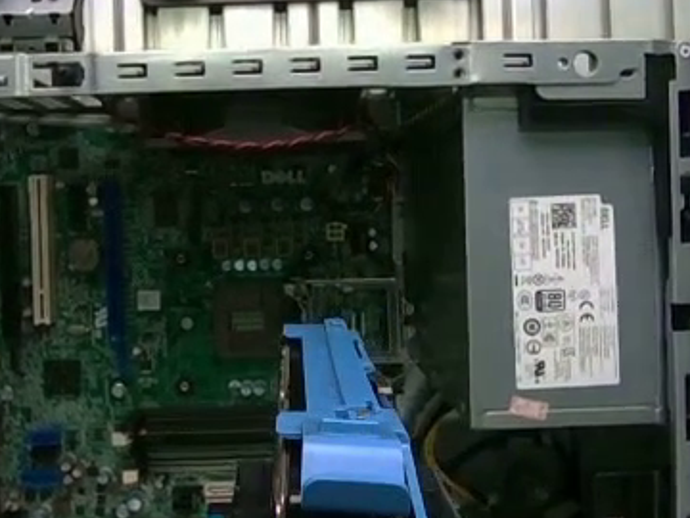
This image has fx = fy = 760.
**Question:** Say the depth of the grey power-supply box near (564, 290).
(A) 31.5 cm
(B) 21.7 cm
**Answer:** (A) 31.5 cm

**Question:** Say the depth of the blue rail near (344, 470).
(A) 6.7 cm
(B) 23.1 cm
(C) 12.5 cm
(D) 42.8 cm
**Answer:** (C) 12.5 cm

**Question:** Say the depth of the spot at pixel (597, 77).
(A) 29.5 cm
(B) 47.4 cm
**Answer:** (A) 29.5 cm

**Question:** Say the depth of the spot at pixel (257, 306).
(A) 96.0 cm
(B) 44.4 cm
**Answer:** (B) 44.4 cm

